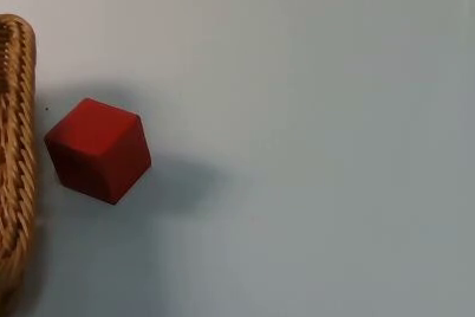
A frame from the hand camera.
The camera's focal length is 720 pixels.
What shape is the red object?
A cube

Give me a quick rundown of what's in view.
A single red cube sits on a plain, pale blue-grey surface. Part of a brown woven basket shows at the left edge, and the rest of the surface is mostly empty.

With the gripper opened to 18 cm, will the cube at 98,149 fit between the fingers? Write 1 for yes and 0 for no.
1

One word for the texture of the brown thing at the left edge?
Woven

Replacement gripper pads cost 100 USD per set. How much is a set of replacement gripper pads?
100 USD

